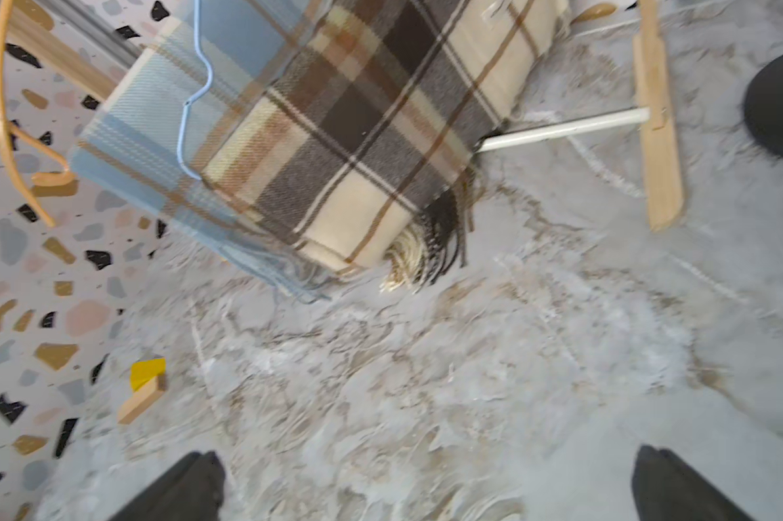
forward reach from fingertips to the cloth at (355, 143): 314 mm
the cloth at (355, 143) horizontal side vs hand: left
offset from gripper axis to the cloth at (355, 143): left 70 mm; down 29 mm
